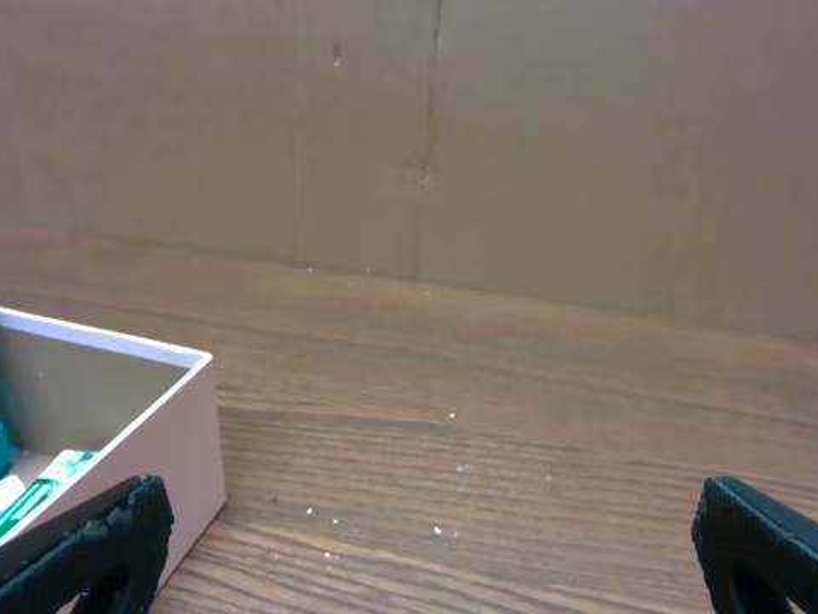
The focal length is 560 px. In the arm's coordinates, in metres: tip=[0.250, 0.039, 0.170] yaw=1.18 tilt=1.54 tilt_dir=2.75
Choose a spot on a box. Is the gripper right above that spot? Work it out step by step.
Box: pixel (91, 389)
Going straight down, the gripper lands: below the picture
Gap right in the picture ≈ -0.181 m
Gap up in the picture ≈ 0.186 m
Picture right, in the arm's axes = (cos(yaw), sin(yaw)) = (cos(1.18), sin(1.18)) = (0.381, 0.925)
Picture up, in the arm's axes = (-sin(yaw), cos(yaw)) = (-0.925, 0.381)
Move = gap right * picture right + gap up * picture up = -0.181 * (0.381, 0.925) + 0.186 * (-0.925, 0.381) = (-0.241, -0.097) m
Goal = tip + move = (0.250, 0.039) + (-0.241, -0.097) = (0.009, -0.058) m
Length of the move = sqrt((-0.241)^2 + (-0.097)^2) = 0.260 m
Lined up (within 0.02 m)? 0.260 >= 0.02, so no
